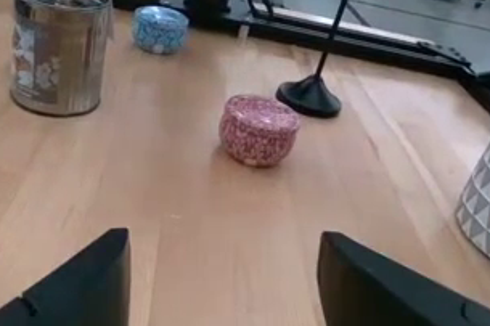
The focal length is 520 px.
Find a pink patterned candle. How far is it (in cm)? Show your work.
Position in the image: (259, 126)
Opposite edges: (221, 119), (292, 143)
Span in the image = √((292 − 221)² + (143 − 119)²) = 75 px
Physical span ≈ 5.9 cm
Depth = focal length × physical span ÷ span in the image = 520 × 5.9 ÷ 75 = 40.9 cm
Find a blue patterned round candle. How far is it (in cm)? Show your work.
Position in the image: (159, 23)
Opposite edges: (134, 30), (187, 30)
Span in the image = 187 − 134 = 53 px
Physical span ≈ 5.9 cm
Depth = focal length × physical span ÷ span in the image = 520 × 5.9 ÷ 53 = 57.9 cm
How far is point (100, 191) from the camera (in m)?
0.35
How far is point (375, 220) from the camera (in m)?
0.39
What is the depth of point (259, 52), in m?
0.67
